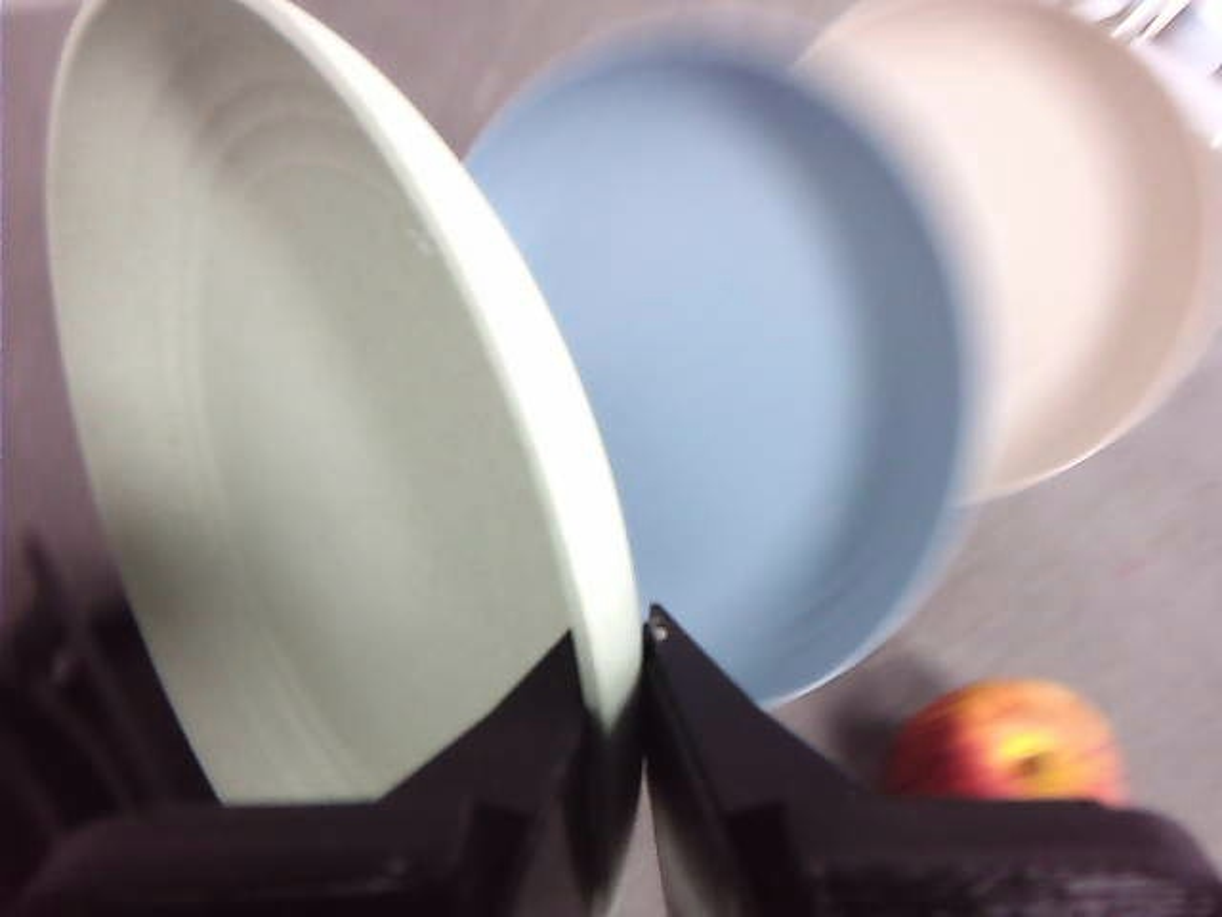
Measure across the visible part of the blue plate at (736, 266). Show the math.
Real size ≈ 18.5 cm
Opposite edges: (637, 46), (878, 641)
Size in pixels = √((878 - 637)² + (641 - 46)²) = 642 px
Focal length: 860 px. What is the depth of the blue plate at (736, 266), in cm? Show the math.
Depth = focal length × real size / size in pixels = 860 × 18.5 / 642 = 24.8 cm
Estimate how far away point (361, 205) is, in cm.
14.8
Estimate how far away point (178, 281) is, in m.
0.201
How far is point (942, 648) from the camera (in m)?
0.368
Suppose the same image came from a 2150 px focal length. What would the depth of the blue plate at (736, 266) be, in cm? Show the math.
Depth = focal length × real size / size in pixels = 2150 × 18.5 / 642 = 62.0 cm
